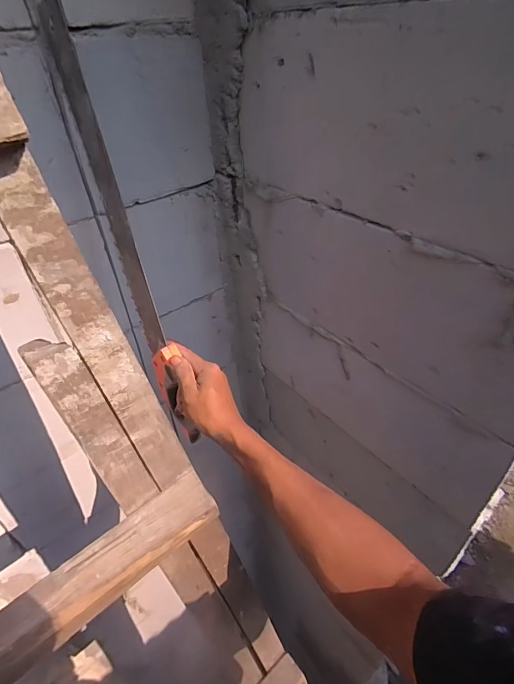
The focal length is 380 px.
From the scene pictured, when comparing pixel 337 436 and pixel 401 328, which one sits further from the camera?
pixel 337 436

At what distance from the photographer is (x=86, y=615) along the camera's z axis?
1.149ft

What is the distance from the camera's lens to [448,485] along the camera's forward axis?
53.6 cm

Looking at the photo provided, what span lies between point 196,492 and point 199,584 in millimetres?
145

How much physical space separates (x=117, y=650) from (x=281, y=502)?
1360 mm

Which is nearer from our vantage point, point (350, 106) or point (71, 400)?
point (71, 400)

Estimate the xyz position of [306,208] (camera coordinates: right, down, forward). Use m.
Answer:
(0.067, -0.181, 0.502)

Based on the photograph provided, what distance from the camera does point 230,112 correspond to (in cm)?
52.6

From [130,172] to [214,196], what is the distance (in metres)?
0.143

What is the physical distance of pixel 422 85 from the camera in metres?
0.325

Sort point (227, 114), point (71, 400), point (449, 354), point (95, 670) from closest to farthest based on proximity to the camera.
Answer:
point (71, 400)
point (449, 354)
point (227, 114)
point (95, 670)

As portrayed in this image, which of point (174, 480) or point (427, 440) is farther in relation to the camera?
point (427, 440)

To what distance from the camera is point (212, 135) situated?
559 mm

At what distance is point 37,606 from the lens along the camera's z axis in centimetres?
33.2

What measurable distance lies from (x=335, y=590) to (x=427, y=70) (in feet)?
1.603

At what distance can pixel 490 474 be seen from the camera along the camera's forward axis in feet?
1.537

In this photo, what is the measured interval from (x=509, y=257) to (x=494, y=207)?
0.047 m

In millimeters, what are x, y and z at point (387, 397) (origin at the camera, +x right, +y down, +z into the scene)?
(192, 81, 557)

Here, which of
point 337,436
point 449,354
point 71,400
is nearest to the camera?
point 71,400

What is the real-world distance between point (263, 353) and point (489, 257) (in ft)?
1.637

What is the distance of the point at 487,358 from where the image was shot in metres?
0.392

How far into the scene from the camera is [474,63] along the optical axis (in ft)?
0.939

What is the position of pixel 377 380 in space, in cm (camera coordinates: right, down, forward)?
(17.7, 5.6, 55.5)
